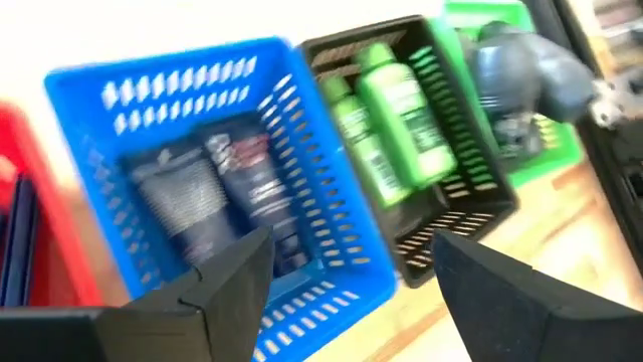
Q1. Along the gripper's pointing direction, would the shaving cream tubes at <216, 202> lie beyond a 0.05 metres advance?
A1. Yes.

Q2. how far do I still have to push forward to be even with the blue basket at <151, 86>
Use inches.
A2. 2.4

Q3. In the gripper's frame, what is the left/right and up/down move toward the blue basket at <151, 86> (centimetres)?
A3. 9.1 left and 4.7 up

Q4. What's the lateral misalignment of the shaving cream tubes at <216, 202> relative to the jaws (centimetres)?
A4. 7.1 left

